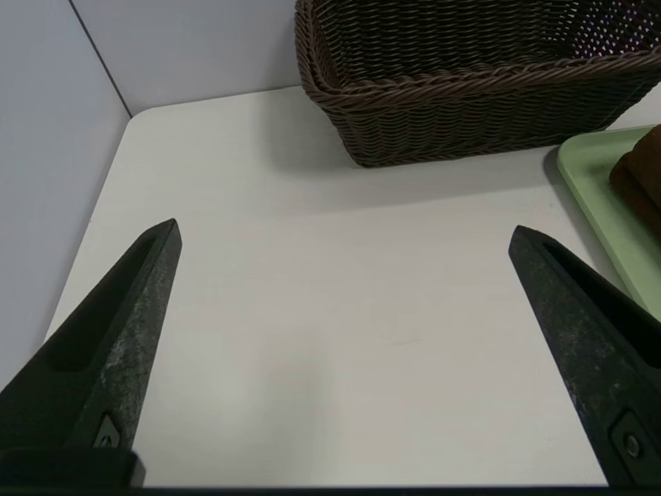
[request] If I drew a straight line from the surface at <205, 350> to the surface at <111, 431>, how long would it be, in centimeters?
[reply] About 25.0 cm
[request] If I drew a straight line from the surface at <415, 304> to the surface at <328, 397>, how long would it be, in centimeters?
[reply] About 9.1 cm
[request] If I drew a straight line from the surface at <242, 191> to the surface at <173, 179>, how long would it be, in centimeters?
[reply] About 7.8 cm
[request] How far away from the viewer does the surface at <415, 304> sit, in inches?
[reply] About 12.6 in
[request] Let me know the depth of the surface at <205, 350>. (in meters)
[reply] About 0.315 m
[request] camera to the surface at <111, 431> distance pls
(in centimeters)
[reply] About 7.4 cm
